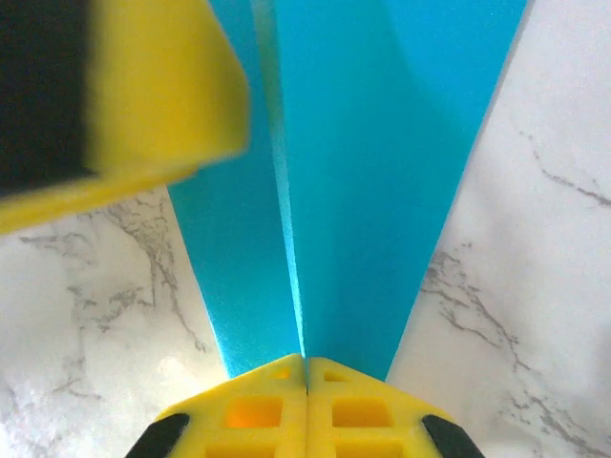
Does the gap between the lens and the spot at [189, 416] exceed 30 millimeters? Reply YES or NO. YES
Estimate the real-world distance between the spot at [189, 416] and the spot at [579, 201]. 9.5 centimeters
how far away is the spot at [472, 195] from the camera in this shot 9.3 centimeters
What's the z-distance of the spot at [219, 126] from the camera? 6.1 centimeters
